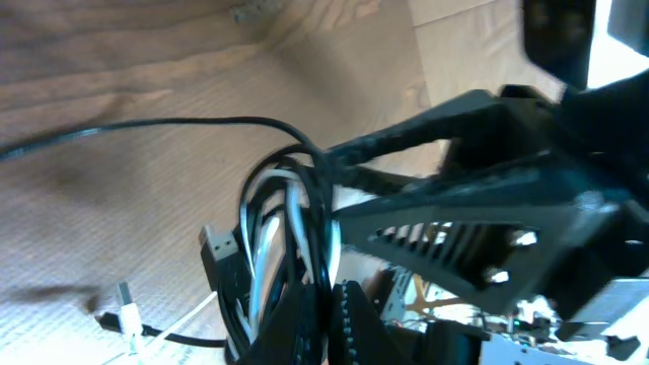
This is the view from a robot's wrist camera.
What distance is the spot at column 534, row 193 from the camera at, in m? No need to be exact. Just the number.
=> 0.10
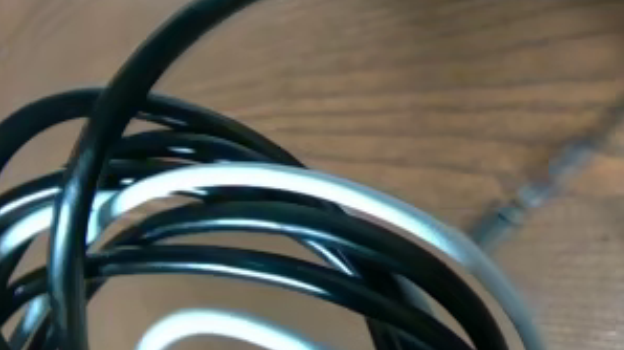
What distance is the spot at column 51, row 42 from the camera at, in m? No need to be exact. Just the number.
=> 0.70
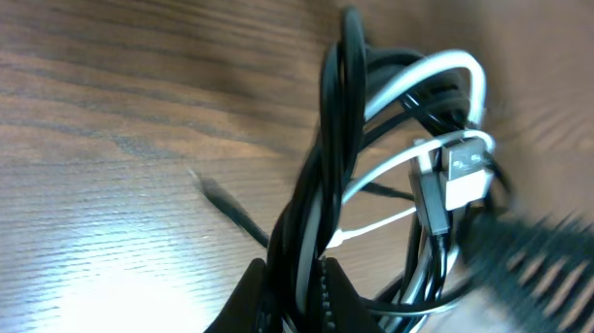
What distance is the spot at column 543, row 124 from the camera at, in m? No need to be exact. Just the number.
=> 0.40
